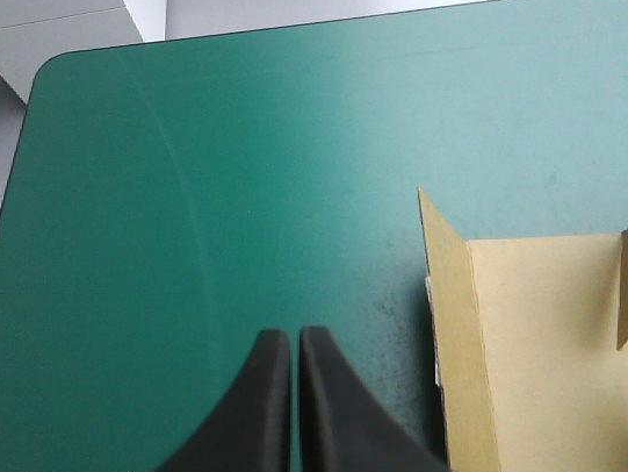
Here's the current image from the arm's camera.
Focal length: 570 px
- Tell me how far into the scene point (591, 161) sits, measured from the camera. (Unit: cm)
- 34.1 centimetres.
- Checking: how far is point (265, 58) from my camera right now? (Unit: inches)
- 15.5 inches.
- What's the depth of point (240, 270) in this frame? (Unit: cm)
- 32.6 centimetres.
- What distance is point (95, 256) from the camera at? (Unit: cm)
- 33.6 centimetres.
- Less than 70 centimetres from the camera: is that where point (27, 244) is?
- Yes.
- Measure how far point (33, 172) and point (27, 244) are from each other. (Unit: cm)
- 5.3 centimetres.
